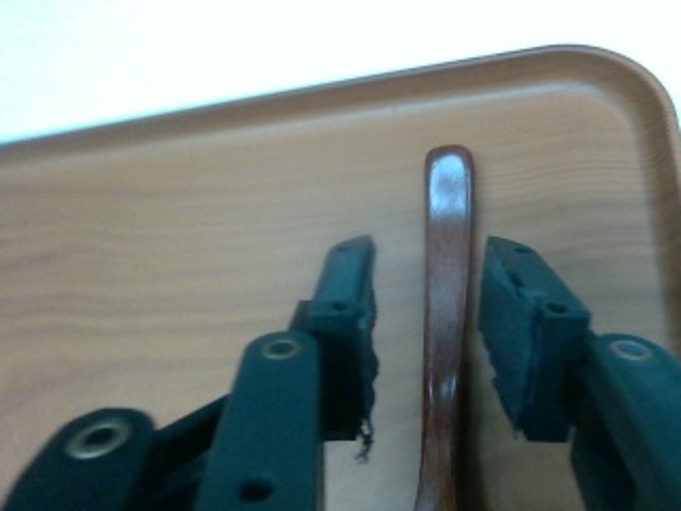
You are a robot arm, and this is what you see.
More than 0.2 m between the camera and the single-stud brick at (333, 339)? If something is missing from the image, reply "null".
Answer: null
